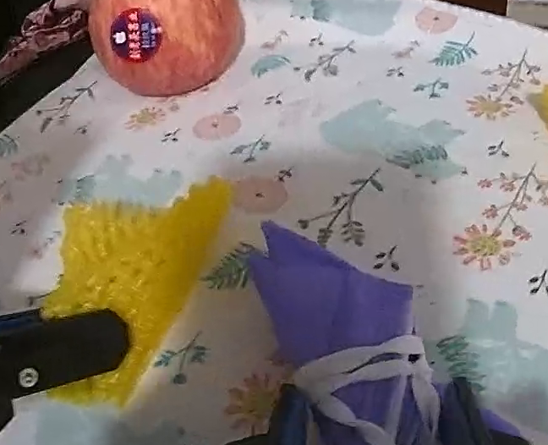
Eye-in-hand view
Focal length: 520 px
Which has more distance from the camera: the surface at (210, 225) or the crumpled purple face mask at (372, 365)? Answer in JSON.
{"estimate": "surface at (210, 225)"}
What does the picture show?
A gripper is over a floral cloth with a yellow textured item, a folded purple item with white straps, and an apple with a sticker.
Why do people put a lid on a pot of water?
So it boils faster
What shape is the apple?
Roughly round
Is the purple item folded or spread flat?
The purple item is folded up, with white straps across it.
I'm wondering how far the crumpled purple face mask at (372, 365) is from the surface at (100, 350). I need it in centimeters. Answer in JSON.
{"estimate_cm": 7.8}
